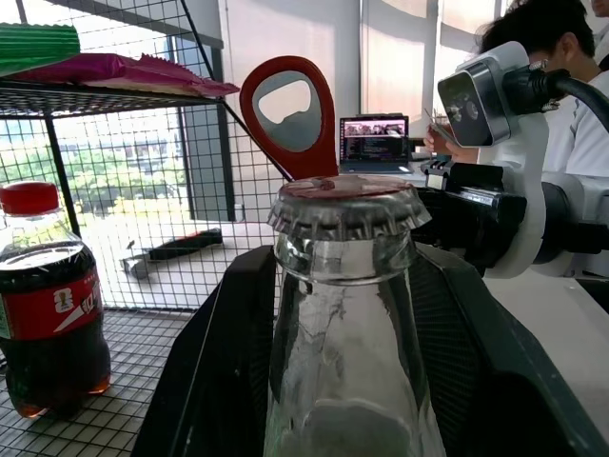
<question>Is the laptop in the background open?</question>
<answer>Yes, the laptop in the background is open.</answer>
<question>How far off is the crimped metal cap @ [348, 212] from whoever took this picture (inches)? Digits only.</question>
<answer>2.9</answer>
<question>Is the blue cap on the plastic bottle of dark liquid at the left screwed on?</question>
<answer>The cap is red, not blue.</answer>
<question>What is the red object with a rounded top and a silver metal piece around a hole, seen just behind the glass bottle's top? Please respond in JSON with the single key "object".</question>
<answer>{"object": "bottle opener"}</answer>
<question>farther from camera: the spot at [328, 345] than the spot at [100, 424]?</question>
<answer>nope</answer>
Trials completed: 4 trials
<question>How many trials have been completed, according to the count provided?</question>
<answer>According to the count provided, 4 trials have been completed.</answer>
